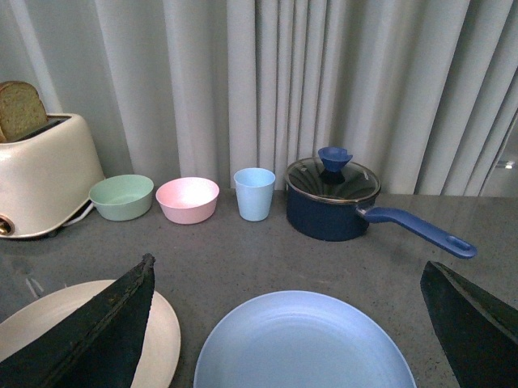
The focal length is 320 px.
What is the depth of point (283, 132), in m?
0.649
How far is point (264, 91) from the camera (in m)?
0.602
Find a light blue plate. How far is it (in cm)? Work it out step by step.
Pixel: (303, 343)
Opposite edges: (207, 339), (391, 339)
Size in pixels = 391 − 207 = 184 px
True size ≈ 20.7 cm
Depth = focal length × true size / size in pixels = 320 × 20.7 / 184 = 36.0 cm
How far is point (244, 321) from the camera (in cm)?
39.1
